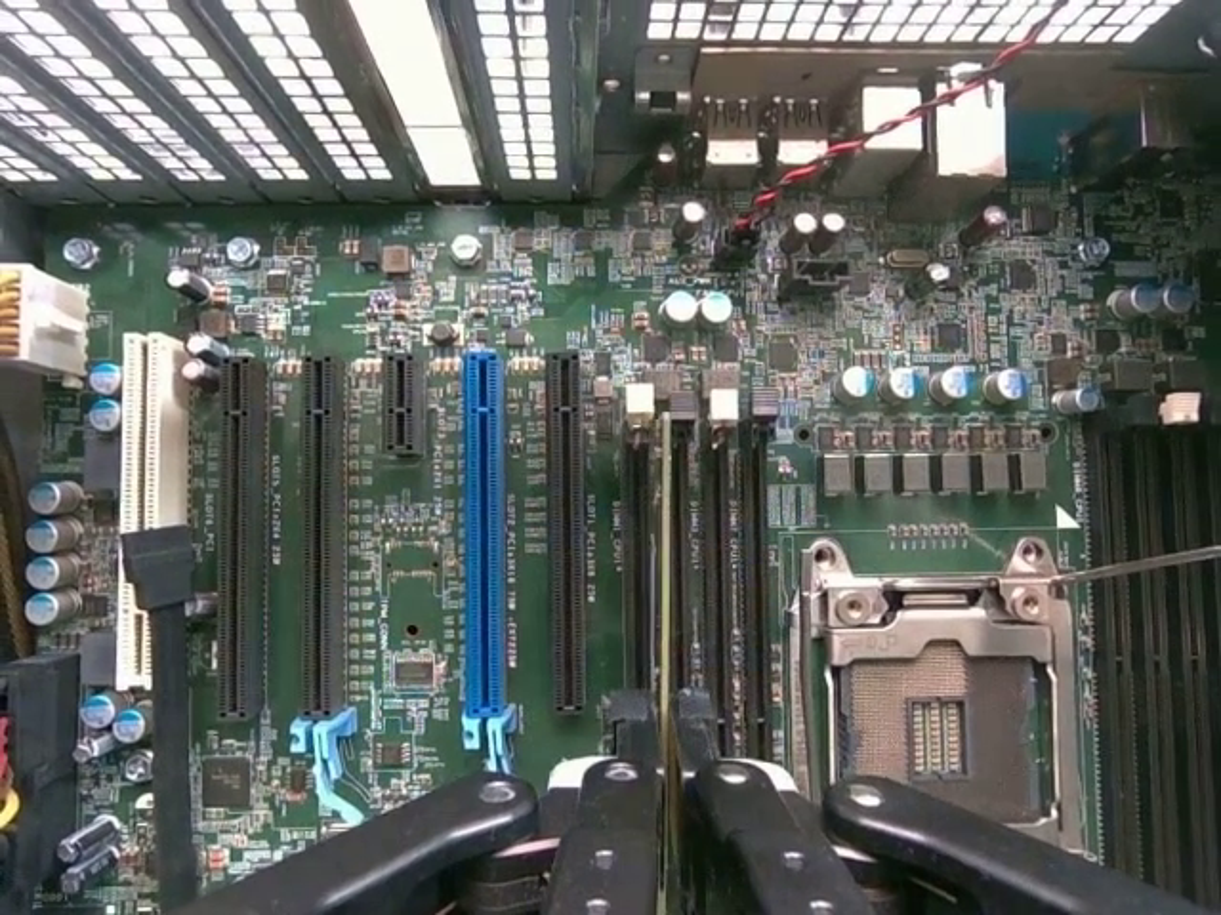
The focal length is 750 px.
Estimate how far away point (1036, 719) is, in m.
0.195
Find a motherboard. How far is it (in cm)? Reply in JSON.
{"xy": [384, 765], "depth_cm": 19.1}
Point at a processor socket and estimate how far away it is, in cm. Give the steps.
Position in the image: (933, 704)
Edges: (829, 695), (1075, 693)
Apparent size = sqrt((1075 - 829)**2 + (695 - 693)**2) = 246 px
Physical size ~ 6.6 cm
Depth = focal length * physical size / apparent size = 750 * 6.6 / 246 = 20.1 cm
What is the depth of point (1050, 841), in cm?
19.1
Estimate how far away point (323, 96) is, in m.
0.149
